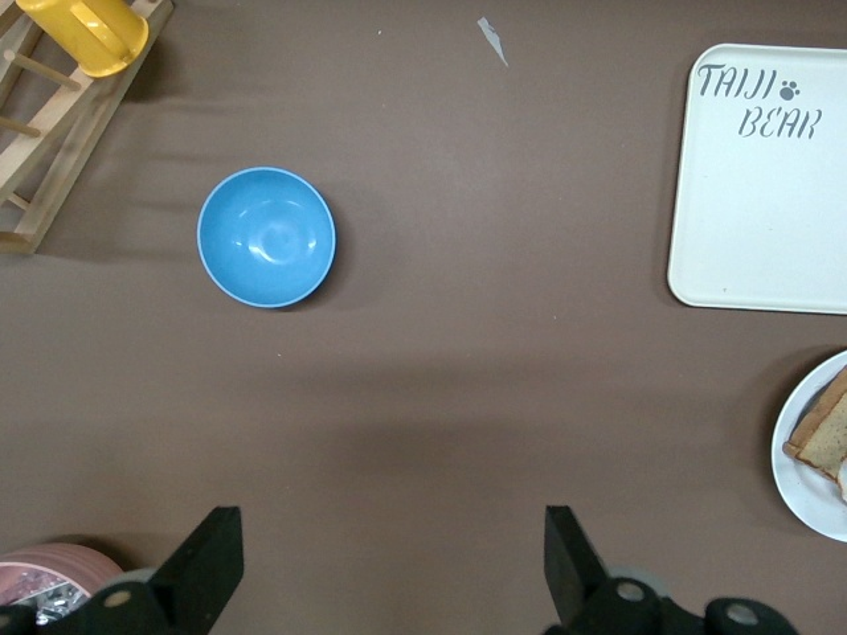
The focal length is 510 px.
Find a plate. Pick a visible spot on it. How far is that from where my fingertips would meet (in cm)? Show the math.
Where the fingertips would meet: pixel (395, 517), depth ~ 16.4 cm
Plate: pixel (760, 217), depth ~ 53.4 cm
Ahead = object depth - fingertip depth = 53.4 - 16.4 = 37.0 cm
Right of the fingertips ~ 36.0 cm
Down from the fingertips ~ -17.3 cm
Distance = sqrt(ahead**2 + right**2 + down**2) = sqrt(37.0**2 + 36.0**2 + (-17.3)**2) = 54.4 cm
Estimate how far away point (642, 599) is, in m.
0.10
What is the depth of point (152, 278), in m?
0.54
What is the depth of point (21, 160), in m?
0.47
